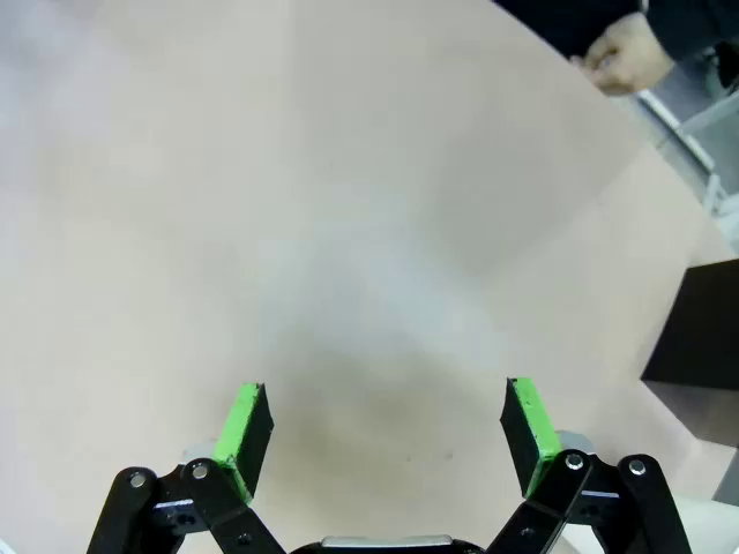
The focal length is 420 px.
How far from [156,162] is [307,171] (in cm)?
10.0

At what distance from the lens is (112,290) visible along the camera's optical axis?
229 mm

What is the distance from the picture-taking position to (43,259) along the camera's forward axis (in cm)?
22.3

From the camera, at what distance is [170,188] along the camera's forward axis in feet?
0.79

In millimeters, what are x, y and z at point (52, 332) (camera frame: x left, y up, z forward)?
(209, -30, 220)

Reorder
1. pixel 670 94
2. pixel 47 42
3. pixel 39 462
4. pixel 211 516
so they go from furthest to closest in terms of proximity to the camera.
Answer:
pixel 670 94
pixel 47 42
pixel 39 462
pixel 211 516

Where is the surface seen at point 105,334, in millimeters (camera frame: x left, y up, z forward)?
(165, -29, 226)

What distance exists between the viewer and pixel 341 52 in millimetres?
262

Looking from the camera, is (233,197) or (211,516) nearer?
(211,516)

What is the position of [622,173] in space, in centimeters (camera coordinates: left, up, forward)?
(-20.1, 9.0, 28.5)

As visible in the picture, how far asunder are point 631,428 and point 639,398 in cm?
2.4

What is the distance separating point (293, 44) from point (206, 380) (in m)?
0.23

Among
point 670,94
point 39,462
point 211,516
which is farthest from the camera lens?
point 670,94

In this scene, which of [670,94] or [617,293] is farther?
[670,94]

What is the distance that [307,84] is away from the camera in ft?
0.84

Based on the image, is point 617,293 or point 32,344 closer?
point 32,344

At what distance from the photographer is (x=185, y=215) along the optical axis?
0.24 metres

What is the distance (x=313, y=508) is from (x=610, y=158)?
1.086ft

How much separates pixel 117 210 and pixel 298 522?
0.23m

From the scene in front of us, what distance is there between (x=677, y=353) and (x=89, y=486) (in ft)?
1.39

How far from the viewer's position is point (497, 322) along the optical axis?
0.851 feet

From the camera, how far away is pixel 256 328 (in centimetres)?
24.0

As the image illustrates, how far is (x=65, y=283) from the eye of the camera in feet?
0.74
